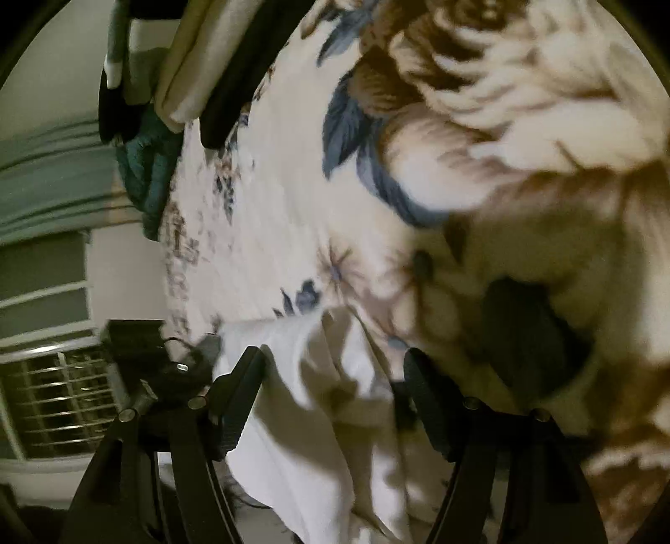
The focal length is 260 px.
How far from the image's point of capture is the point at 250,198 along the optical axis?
8.32 inches

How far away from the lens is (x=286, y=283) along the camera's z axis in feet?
0.585

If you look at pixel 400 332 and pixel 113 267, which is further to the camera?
pixel 113 267

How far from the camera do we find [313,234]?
0.476 ft

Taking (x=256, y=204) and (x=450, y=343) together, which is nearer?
(x=450, y=343)

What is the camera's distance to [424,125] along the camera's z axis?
0.080 m

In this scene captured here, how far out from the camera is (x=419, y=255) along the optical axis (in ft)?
0.310

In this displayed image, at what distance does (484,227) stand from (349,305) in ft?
0.255

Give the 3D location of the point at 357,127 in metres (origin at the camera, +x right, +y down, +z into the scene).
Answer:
(0.013, -0.073, 0.105)

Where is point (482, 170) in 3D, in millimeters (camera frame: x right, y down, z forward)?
(50, -37, 68)

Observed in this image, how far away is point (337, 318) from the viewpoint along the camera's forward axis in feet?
0.426

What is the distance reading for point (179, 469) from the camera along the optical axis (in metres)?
0.046

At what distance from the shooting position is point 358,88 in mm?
99

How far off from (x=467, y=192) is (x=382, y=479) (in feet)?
0.477

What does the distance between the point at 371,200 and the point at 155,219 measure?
1176 mm

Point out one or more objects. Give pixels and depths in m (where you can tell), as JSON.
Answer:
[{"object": "bedspread", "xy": [482, 126], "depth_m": 0.063}, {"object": "barred window", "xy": [59, 389]}]

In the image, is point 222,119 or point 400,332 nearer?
point 400,332
